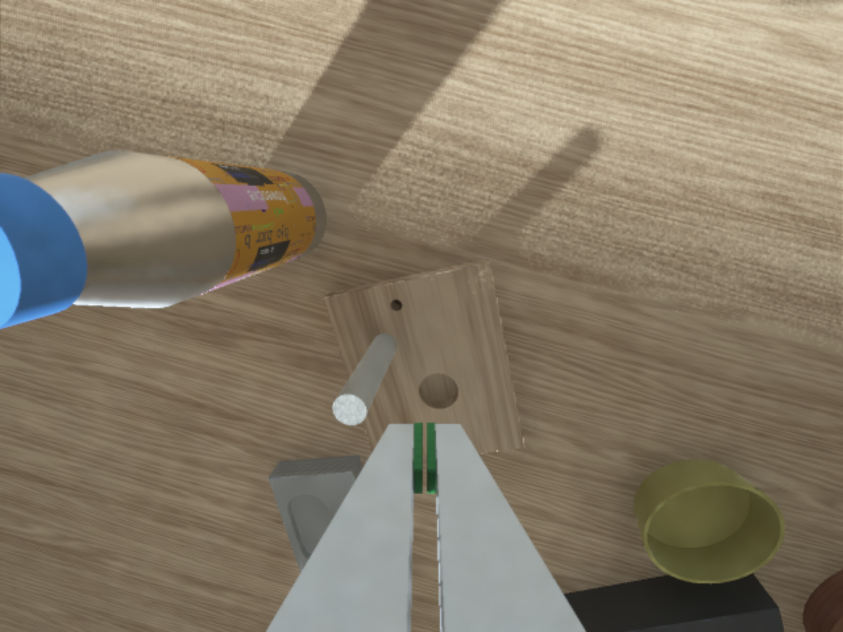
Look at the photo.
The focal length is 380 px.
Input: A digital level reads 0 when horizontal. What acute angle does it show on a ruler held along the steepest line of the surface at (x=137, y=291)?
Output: 72 degrees.
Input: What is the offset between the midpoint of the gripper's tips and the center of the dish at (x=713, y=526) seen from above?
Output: 182 mm.
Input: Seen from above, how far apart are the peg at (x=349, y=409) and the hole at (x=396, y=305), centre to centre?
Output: 23 mm.
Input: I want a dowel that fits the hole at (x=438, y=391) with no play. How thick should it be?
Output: 22 mm.
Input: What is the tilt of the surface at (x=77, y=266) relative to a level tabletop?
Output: 90 degrees.
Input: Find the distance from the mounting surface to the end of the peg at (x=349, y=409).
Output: 65 mm.
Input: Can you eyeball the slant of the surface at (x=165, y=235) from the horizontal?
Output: 72 degrees.
